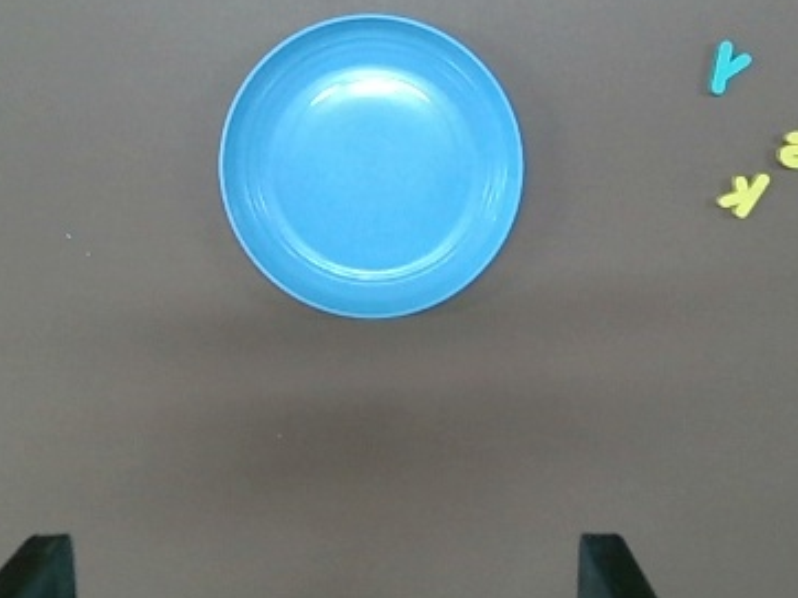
Give me the fingertip distance to the blue plate near (369, 144). [cm] Just the number.

42.3

